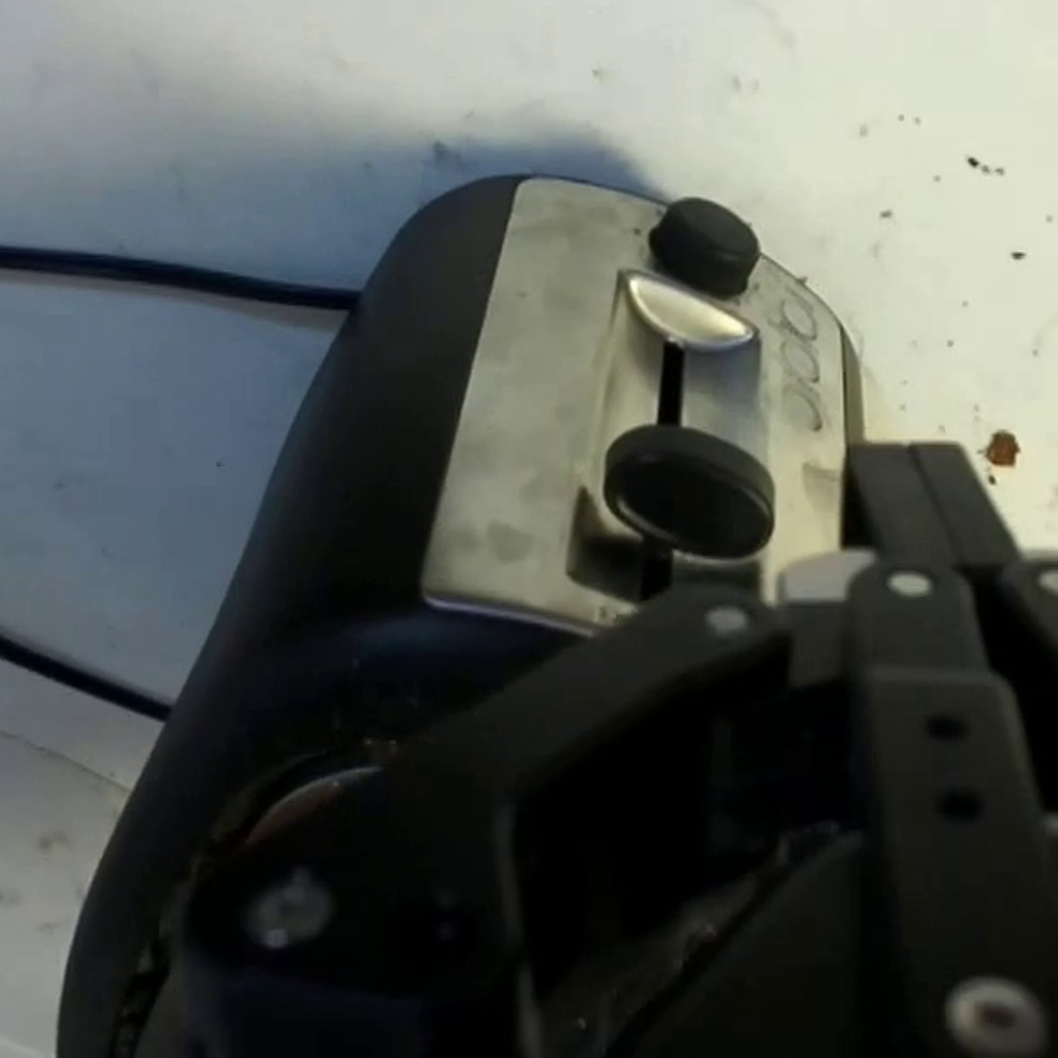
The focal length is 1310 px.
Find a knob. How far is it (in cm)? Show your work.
Position in the image: (703, 243)
Endpoints: (656, 223), (754, 269)
Apparent size = √((754 - 656)² + (269 - 223)²) = 108 px
Actual size ≈ 2.8 cm
Distance from the camera = focal length × actual size / apparent size = 1310 × 2.8 / 108 = 34.0 cm
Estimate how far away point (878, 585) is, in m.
0.128
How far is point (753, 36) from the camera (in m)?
0.352
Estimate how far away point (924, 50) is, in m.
0.353
